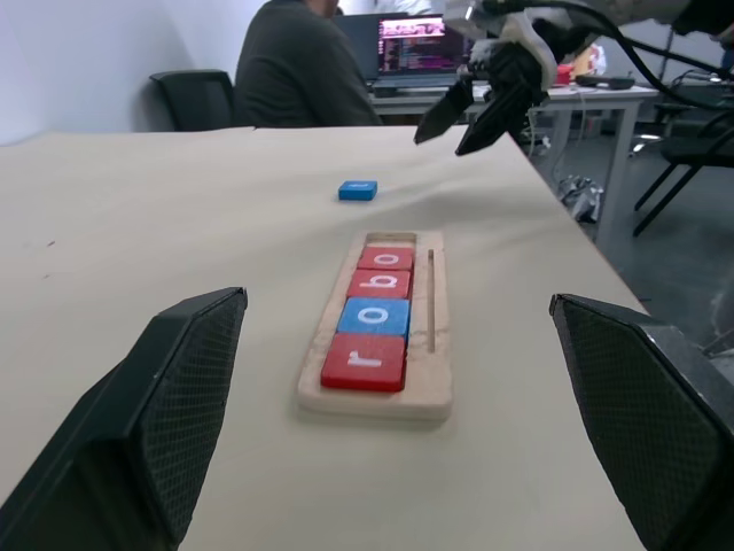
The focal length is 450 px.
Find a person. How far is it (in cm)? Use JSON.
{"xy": [305, 75], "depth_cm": 97.3}
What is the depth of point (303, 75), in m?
0.974
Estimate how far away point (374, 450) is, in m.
0.158
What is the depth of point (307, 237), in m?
0.329
